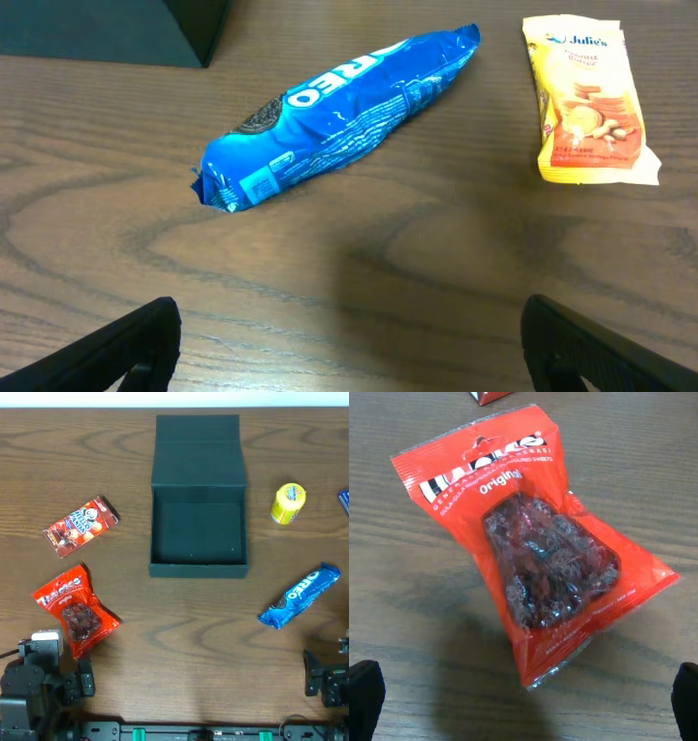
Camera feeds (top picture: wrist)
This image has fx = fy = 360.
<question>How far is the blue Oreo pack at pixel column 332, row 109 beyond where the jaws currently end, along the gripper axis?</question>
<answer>0.124 metres.</answer>
